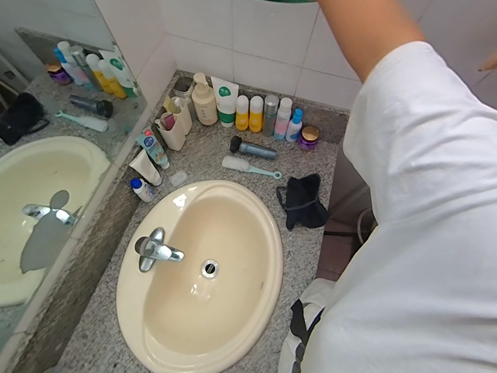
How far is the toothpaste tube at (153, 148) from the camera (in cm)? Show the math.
Edge pixels: (142, 131), (166, 168)
True size ≈ 13.9 cm
Size in the image = √((166 - 142)² + (168 - 131)²) = 44 px
Focal length ≈ 240 px
Distance from the camera = focal length · true size / size in the image = 240 · 13.9 / 44 = 75.8 cm
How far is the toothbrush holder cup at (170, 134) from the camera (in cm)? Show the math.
Edge pixels: (162, 114), (181, 148)
True size ≈ 13.0 cm
Size in the image = √((181 - 162)² + (148 - 114)²) = 39 px
Distance from the camera = focal length · true size / size in the image = 240 · 13.0 / 39 = 80.0 cm
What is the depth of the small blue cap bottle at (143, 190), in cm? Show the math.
Edge pixels: (132, 179), (152, 199)
True size ≈ 8.7 cm
Size in the image = √((152 - 132)² + (199 - 179)²) = 28 px
Distance from the camera = focal length · true size / size in the image = 240 · 8.7 / 28 = 74.6 cm
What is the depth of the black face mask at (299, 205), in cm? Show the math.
Edge pixels: (296, 178), (308, 228)
True size ≈ 15.9 cm
Size in the image = √((308 - 296)² + (228 - 178)²) = 51 px
Distance from the camera = focal length · true size / size in the image = 240 · 15.9 / 51 = 74.8 cm
